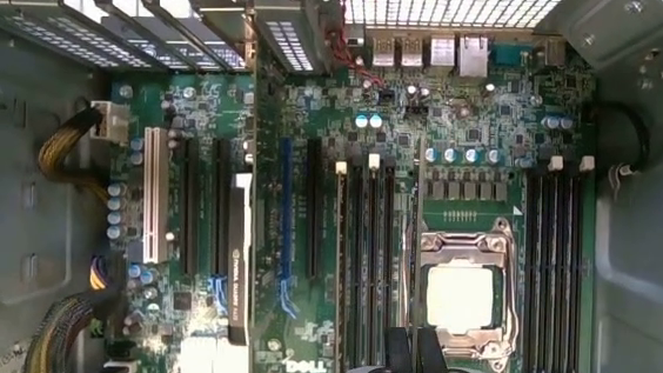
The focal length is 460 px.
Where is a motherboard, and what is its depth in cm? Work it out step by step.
Pixel: (296, 215)
Edges: (112, 245), (591, 242)
Apparent size = √((591 - 112)² + (245 - 242)²) = 479 px
Physical size ≈ 31.7 cm
Depth = focal length × physical size / apparent size = 460 × 31.7 / 479 = 30.4 cm
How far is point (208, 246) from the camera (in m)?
0.305
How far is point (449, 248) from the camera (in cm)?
30.2
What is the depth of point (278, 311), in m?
0.295
